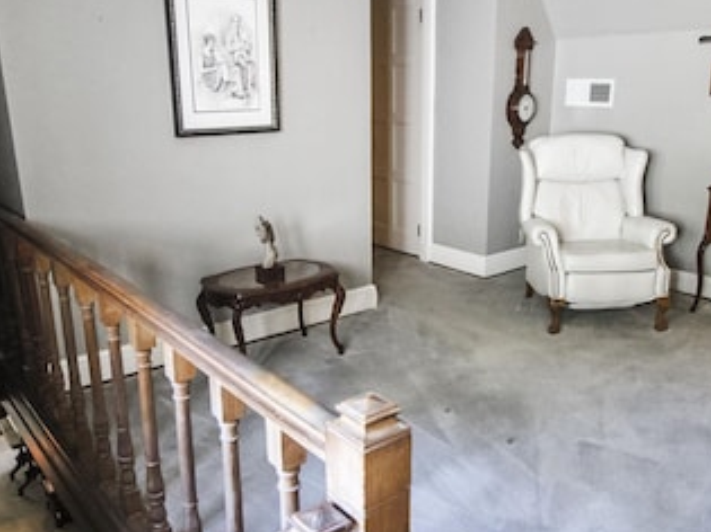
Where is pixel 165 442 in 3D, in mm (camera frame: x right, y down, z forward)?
(-748, 706, 2666)

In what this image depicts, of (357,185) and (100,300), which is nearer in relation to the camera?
(100,300)

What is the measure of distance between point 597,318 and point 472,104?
169 cm

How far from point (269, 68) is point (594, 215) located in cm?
216

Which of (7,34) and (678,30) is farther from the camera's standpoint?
(678,30)

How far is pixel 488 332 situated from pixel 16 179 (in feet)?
8.11

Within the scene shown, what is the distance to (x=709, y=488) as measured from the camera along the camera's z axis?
231 cm

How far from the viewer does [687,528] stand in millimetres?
2097

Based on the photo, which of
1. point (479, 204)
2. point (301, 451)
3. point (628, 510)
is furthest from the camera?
point (479, 204)

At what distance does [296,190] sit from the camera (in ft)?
12.1

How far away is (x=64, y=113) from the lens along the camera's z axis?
294 centimetres

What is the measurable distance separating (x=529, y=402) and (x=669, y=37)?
2671 mm

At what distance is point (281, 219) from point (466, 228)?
169cm

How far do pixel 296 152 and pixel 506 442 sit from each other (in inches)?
74.7

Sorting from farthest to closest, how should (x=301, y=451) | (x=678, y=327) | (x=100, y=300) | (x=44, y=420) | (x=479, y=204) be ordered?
(x=479, y=204)
(x=678, y=327)
(x=44, y=420)
(x=100, y=300)
(x=301, y=451)

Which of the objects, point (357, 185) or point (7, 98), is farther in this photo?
point (357, 185)

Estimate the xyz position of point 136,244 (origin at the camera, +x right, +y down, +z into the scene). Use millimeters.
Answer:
(-1036, -98, 3233)

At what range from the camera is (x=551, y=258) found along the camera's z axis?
3.71 meters

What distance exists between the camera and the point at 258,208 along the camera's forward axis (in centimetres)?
358

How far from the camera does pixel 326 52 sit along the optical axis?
11.9 feet

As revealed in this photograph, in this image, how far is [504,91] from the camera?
15.0ft

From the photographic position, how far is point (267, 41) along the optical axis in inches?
134

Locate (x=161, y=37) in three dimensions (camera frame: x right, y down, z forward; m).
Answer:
(-0.87, -1.03, 3.10)
